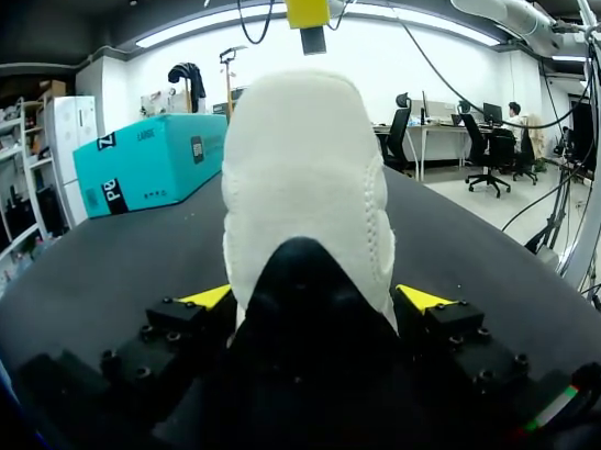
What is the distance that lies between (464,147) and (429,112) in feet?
3.005

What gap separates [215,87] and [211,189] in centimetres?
311.7

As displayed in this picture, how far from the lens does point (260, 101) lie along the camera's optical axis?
5.9cm

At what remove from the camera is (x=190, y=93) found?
221.7cm

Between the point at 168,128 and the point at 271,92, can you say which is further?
the point at 168,128

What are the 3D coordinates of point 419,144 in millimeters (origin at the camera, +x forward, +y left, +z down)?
(2851, -1690, -1136)

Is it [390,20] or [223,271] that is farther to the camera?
[390,20]

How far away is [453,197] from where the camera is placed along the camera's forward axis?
2.121 m

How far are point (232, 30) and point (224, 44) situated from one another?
0.845 ft

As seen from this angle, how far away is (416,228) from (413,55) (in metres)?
3.799

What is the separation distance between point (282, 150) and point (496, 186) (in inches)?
117.19

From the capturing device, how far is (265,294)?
0.219ft

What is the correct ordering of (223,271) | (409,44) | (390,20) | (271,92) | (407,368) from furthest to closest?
(409,44) → (390,20) → (223,271) → (407,368) → (271,92)

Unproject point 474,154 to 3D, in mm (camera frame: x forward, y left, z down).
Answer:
(2062, -2033, -800)

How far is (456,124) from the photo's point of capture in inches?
106.90

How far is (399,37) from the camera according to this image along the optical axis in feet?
7.842

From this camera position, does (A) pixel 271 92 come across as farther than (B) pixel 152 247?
No

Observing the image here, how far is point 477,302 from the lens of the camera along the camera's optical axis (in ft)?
0.359

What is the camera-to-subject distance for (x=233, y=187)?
66 mm

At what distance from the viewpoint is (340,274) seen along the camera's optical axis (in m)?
0.064

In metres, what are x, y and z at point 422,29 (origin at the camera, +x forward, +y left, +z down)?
(2.269, -1.900, -3.077)

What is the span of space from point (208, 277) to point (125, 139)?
12.84 inches

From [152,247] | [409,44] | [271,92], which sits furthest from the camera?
[409,44]
